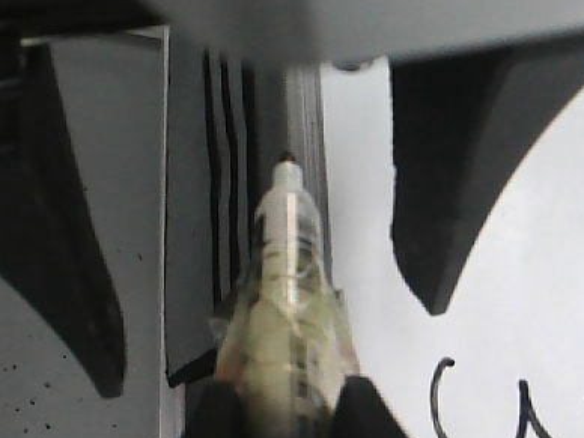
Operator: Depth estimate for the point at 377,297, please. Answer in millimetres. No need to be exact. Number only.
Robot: 297
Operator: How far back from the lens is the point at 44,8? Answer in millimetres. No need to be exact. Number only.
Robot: 98
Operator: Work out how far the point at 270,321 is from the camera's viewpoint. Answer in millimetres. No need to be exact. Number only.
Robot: 126
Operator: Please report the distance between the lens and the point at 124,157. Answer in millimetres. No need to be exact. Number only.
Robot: 1187
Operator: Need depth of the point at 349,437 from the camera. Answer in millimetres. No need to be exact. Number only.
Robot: 95
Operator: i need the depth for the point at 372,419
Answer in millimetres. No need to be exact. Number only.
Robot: 98
